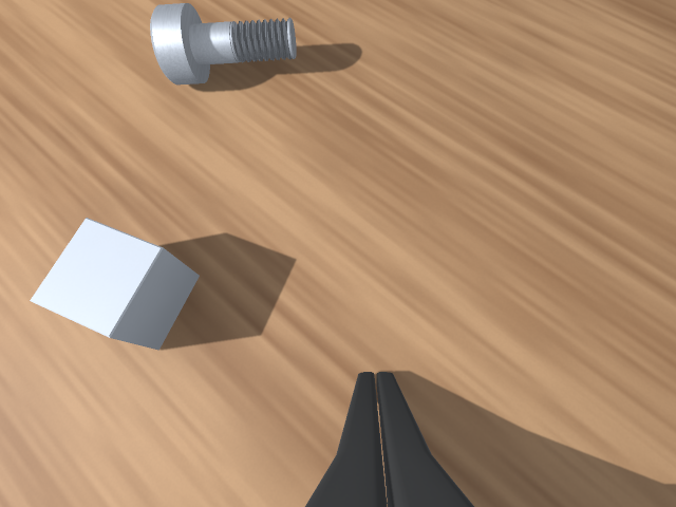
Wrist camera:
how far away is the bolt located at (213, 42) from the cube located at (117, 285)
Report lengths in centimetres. 10.6 cm.
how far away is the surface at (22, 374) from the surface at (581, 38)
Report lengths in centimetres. 26.2 cm.
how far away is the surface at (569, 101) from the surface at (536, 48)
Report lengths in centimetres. 3.2 cm.
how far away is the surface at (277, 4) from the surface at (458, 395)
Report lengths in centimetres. 19.5 cm.
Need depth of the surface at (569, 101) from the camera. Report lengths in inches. 6.5 in.
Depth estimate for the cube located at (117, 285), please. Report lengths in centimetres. 11.7 cm.
